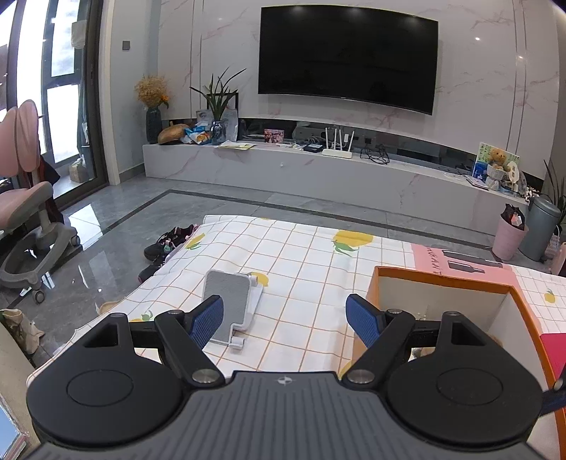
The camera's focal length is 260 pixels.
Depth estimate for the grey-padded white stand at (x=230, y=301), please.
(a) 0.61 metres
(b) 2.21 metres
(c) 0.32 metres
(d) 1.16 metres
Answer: c
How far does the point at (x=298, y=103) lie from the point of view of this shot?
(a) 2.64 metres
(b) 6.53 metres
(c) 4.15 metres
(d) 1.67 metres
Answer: d
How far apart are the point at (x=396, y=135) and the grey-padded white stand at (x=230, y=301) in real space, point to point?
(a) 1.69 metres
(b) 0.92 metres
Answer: a
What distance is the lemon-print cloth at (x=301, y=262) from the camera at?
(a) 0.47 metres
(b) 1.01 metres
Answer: a
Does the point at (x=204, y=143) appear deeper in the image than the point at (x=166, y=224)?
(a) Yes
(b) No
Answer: a
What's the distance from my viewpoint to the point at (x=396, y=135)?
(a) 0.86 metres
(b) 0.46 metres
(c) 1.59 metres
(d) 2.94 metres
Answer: c
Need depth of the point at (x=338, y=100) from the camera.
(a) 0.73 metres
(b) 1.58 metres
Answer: b
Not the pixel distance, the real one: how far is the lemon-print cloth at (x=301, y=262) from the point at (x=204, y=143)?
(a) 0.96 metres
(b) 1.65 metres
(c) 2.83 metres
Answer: b
